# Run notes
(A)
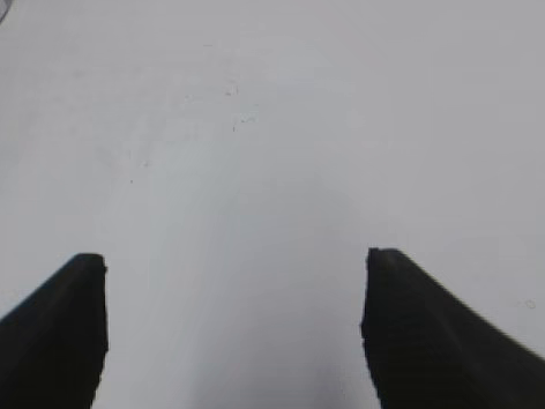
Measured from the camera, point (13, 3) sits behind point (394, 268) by 40.5 centimeters.
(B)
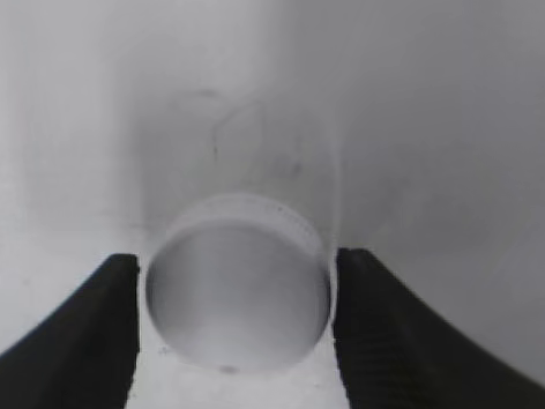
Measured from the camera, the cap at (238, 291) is 11.3 centimeters away.
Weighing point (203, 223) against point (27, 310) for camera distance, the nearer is point (203, 223).
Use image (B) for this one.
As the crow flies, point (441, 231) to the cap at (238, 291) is 4.8 centimeters.
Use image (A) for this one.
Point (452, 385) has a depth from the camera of 8.3 centimeters.
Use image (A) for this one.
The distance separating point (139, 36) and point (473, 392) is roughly 48.4 centimeters.
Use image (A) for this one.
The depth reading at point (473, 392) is 7.6 centimeters.
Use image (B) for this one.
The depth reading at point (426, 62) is 11.8 centimeters.
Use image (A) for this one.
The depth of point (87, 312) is 10.5 centimeters.
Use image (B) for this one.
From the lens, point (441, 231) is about 12.8 centimeters away.
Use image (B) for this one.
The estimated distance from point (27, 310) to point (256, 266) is 6.9 centimeters.
